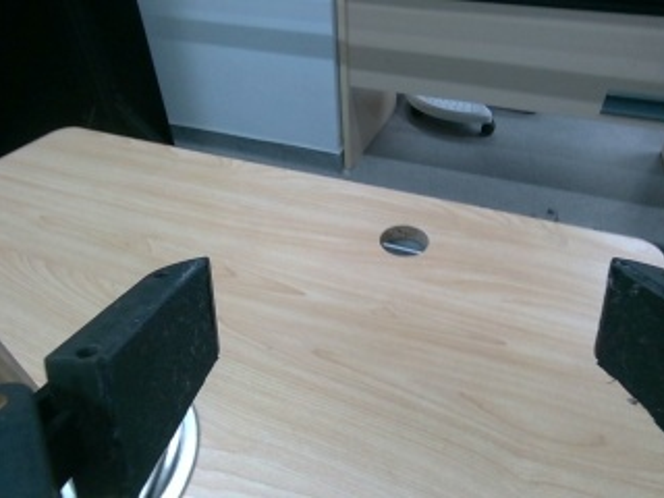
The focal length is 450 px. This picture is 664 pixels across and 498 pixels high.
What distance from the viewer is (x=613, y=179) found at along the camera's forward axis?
5.084ft

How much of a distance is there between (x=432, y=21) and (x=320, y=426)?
49.80 inches

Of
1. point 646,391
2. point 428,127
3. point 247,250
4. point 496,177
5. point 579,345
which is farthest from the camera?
point 428,127

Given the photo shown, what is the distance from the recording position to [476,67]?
4.236ft

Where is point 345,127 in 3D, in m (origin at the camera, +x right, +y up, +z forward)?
(0.051, 0.425, 1.581)

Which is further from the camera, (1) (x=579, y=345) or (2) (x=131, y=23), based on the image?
(2) (x=131, y=23)

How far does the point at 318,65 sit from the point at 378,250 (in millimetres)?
1180

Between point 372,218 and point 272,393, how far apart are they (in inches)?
8.76

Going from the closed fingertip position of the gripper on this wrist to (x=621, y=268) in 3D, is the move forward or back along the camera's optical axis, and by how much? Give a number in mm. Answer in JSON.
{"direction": "back", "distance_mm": 28}

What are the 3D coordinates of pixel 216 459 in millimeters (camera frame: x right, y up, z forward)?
(-75, -138, 302)

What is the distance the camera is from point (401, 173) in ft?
5.402

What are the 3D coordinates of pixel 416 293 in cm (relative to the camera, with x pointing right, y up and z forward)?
(7.6, -4.0, 40.0)

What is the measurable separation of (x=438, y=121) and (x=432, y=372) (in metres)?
1.786

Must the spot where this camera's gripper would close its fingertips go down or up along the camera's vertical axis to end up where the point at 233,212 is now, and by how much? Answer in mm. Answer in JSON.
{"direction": "up", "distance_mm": 47}

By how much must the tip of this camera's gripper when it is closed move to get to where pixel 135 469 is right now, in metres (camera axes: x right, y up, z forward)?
(-0.047, -0.026, -0.042)

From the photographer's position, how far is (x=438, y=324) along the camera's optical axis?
372 millimetres

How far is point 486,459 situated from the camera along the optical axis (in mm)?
287

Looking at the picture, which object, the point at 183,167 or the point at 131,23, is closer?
the point at 183,167

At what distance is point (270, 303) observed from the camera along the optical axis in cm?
40.2

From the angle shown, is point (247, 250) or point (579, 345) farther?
point (247, 250)

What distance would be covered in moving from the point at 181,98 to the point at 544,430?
5.870ft

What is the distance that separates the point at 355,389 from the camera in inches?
13.09

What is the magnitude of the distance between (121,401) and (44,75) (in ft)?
5.748

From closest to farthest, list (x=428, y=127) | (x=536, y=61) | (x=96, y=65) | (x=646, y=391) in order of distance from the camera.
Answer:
(x=646, y=391), (x=536, y=61), (x=96, y=65), (x=428, y=127)

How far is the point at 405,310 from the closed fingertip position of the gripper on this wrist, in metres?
0.282

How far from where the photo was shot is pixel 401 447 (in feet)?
0.976

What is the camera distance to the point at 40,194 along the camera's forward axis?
0.555 meters
